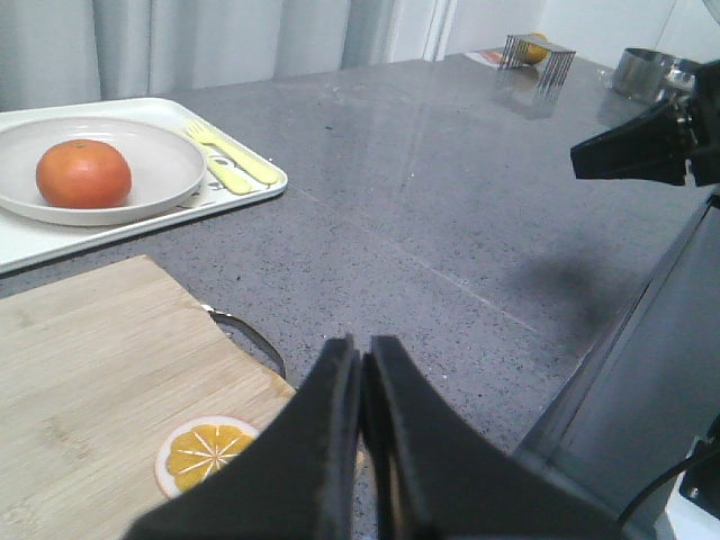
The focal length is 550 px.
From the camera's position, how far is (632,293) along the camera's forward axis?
1.795 feet

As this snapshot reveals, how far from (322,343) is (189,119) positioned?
1.347ft

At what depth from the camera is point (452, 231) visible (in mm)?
590

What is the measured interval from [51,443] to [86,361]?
0.191 ft

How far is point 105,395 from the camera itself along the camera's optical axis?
1.039 ft

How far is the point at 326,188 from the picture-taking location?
0.625 meters

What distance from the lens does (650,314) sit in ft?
3.593

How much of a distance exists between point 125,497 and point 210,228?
11.01 inches

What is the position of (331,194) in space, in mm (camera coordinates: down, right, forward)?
(-57, -33, 616)

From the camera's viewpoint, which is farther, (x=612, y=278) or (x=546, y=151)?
(x=546, y=151)

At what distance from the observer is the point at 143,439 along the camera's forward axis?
29.8cm

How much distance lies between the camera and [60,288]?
1.259 feet

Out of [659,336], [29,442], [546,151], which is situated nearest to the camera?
[29,442]

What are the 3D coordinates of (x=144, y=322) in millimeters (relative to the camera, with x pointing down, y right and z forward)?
(52, -144, 370)

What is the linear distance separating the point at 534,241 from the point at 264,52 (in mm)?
558

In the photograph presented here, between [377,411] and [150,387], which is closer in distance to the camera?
[377,411]

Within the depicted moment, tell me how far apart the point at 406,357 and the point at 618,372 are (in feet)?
3.990

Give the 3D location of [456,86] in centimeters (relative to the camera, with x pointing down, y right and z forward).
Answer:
(-31.7, 19.0, 110.4)

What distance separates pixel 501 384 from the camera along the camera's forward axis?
15.93 inches

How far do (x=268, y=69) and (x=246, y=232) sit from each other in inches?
19.75

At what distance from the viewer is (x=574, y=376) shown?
433 mm

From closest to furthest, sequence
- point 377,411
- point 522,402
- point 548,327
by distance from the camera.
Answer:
point 377,411
point 522,402
point 548,327
